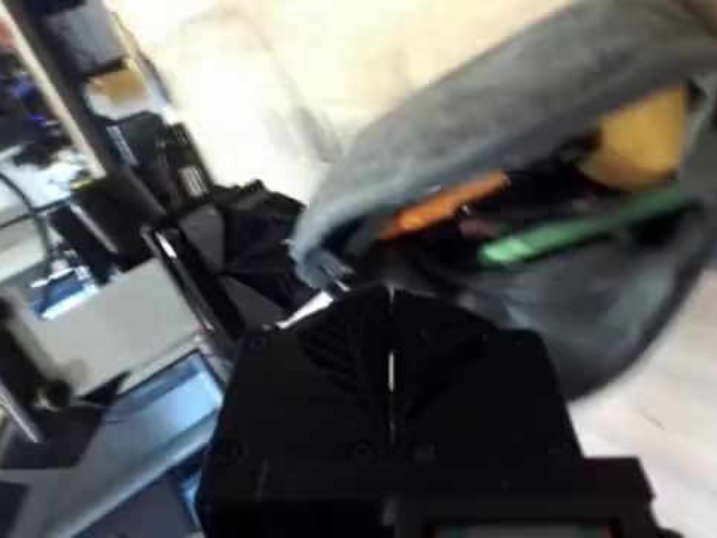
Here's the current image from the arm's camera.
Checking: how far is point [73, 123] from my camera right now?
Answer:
175.7 cm
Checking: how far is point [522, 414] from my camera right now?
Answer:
11.8 cm
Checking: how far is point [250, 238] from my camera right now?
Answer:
33.0 cm
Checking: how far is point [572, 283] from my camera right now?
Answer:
19.4 cm
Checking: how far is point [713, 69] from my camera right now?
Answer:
11.9 cm
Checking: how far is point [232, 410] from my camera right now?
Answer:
12.4 cm
